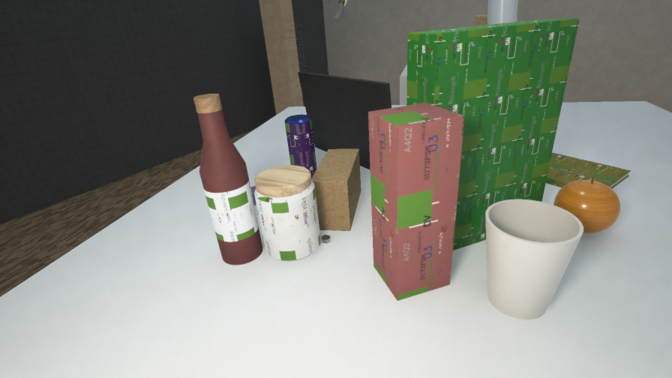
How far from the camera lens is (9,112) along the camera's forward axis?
2.105m

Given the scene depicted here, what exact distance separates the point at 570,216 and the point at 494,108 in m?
0.147

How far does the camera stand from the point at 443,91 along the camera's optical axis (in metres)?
0.385

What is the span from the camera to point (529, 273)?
1.119 feet

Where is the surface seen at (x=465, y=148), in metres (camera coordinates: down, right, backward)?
(-0.049, 0.157, -0.428)

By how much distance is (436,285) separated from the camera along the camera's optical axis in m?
0.424

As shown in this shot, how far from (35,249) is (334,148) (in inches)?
76.78

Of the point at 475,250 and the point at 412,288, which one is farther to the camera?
the point at 475,250

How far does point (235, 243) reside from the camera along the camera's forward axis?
0.484 meters

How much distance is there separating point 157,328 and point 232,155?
22.0cm

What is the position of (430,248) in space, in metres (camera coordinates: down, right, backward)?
(0.067, 0.106, -0.396)

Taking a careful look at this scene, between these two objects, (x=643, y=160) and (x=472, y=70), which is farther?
(x=643, y=160)

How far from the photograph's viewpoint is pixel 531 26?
0.393m

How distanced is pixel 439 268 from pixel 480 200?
12.1 cm

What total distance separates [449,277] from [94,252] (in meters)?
0.535

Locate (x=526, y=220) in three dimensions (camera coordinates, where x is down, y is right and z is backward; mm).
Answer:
(35, 215, -397)

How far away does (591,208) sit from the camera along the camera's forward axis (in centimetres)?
46.9

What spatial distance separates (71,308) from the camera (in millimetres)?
445

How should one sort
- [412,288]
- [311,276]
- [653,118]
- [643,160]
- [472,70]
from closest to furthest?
[472,70], [412,288], [311,276], [643,160], [653,118]

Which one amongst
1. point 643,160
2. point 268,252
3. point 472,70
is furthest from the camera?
point 643,160

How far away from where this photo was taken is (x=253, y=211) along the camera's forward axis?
0.490 m

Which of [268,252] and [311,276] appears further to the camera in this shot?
[268,252]

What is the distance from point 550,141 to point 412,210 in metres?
0.253
